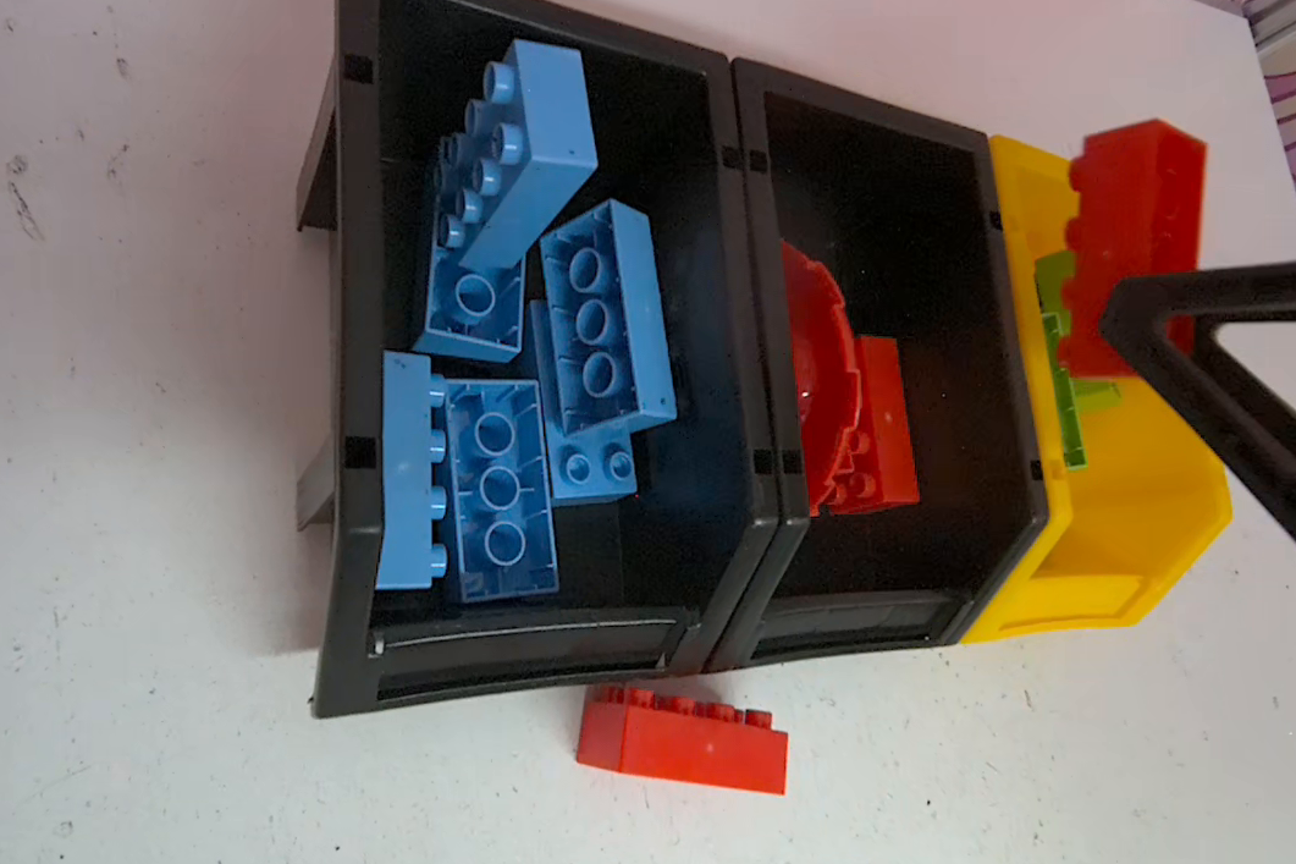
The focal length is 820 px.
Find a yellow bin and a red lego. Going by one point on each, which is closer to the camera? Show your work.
Yellow bin: pixel (1141, 508), depth ≈ 37.8 cm
Red lego: pixel (660, 737), depth ≈ 26.5 cm
Comparison: 26.5 < 37.8
Closer: red lego
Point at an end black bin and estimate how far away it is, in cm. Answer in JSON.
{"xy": [660, 554], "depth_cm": 26.9}
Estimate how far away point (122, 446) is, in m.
0.231
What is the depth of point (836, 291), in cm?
28.1
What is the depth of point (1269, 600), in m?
0.486
